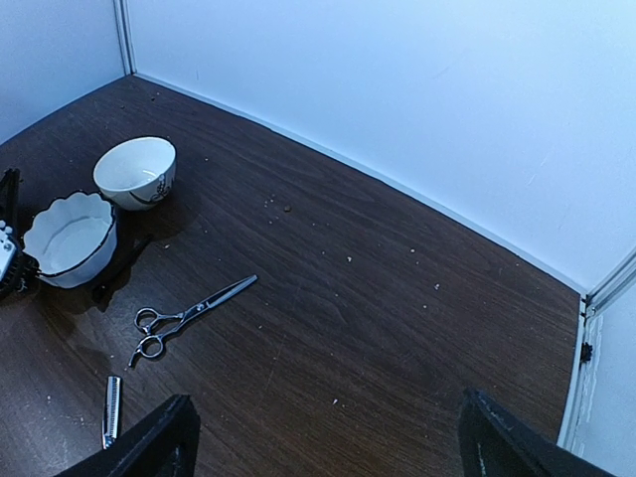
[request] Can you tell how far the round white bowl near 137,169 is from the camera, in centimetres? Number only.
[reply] 42.4
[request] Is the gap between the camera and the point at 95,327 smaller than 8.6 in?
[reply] No
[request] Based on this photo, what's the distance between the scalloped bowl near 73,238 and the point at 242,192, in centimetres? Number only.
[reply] 24.9
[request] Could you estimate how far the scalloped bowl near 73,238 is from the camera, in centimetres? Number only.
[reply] 36.2
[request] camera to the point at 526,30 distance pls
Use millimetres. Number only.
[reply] 286
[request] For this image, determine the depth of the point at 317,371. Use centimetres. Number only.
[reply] 31.1
